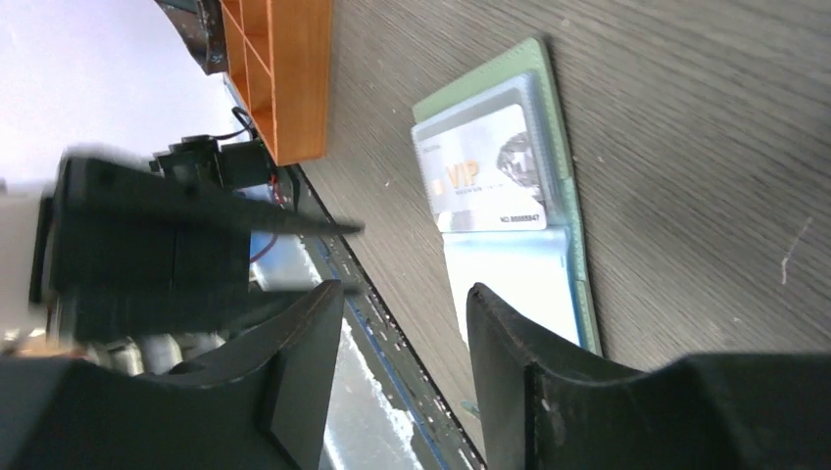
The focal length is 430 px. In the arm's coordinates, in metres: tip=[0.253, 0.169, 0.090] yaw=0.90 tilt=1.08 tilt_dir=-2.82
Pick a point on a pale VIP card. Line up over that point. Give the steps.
Pale VIP card: pixel (480, 175)
Where the gripper would land: (543, 249)
Gap right in the image ≈ -0.038 m
Gap up in the image ≈ 0.026 m
Image right, in the arm's axes = (cos(yaw), sin(yaw)) = (cos(0.90), sin(0.90)) = (0.622, 0.783)
Image up, in the arm's axes = (-sin(yaw), cos(yaw)) = (-0.783, 0.622)
Move = gap right × image right + gap up × image up = -0.038 × (0.622, 0.783) + 0.026 × (-0.783, 0.622) = (-0.044, -0.014) m
Goal = tip + move = (0.253, 0.169) + (-0.044, -0.014) = (0.209, 0.155) m
Length of the move = √((-0.044)² + (-0.014)²) = 0.046 m
Already lined up (within 0.02 m)? 0.046 ≥ 0.02, so no
